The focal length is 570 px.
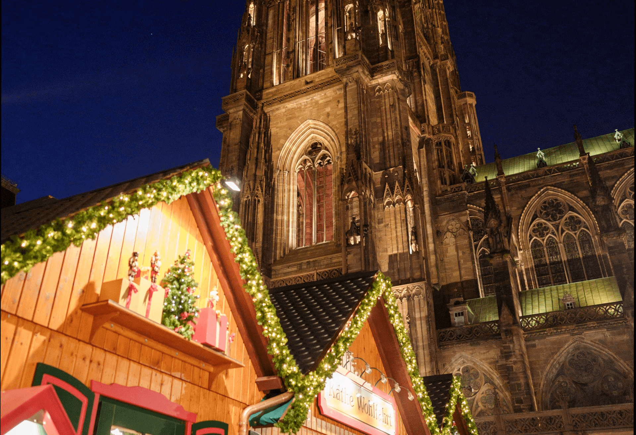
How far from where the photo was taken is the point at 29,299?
4605 millimetres

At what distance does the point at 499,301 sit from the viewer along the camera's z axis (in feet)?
77.3

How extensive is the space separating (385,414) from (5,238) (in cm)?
693

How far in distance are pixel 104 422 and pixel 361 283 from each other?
464 centimetres

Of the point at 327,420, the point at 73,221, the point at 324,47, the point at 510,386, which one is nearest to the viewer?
the point at 73,221

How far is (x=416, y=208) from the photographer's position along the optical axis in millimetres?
24953

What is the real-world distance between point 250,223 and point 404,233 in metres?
7.41

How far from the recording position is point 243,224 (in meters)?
27.2

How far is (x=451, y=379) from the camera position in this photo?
11883mm

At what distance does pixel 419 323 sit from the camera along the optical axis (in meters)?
22.6

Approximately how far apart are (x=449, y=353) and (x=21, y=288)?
21744 mm

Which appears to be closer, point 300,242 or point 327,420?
point 327,420

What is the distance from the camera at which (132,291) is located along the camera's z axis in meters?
5.37

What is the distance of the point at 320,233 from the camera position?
27812mm

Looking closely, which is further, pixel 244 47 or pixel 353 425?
pixel 244 47

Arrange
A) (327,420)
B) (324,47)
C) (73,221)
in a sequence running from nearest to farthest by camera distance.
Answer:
(73,221) < (327,420) < (324,47)

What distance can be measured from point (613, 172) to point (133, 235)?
27.8m

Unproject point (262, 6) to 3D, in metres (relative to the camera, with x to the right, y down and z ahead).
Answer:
(-3.46, -13.10, 35.56)

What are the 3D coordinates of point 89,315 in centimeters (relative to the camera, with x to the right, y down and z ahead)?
(-206, 88, 518)

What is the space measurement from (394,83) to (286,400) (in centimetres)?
2326

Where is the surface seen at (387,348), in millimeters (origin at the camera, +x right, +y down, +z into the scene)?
(1177, 2214, 9719)

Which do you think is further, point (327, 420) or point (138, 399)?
point (327, 420)

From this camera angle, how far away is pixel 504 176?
30.7 metres
